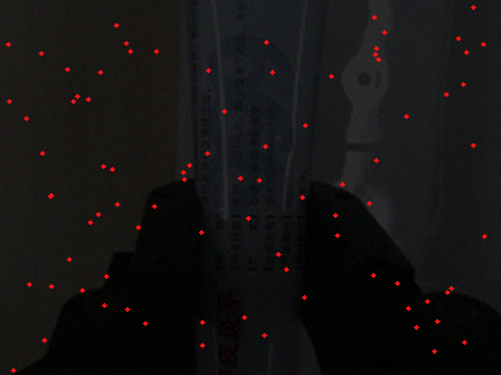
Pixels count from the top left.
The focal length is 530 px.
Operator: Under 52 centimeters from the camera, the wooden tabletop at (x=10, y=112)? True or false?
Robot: True.
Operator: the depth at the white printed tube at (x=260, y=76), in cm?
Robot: 9 centimeters.
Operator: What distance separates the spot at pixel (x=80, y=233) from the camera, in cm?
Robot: 26 centimeters.
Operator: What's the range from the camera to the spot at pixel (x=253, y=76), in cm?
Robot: 9 centimeters.
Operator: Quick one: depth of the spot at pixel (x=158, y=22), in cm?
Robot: 25 centimeters.
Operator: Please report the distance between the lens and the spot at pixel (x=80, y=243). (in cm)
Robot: 26 centimeters.
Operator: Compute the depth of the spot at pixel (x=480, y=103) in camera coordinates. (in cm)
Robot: 28 centimeters.
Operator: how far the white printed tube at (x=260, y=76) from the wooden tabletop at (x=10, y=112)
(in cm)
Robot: 20 centimeters.
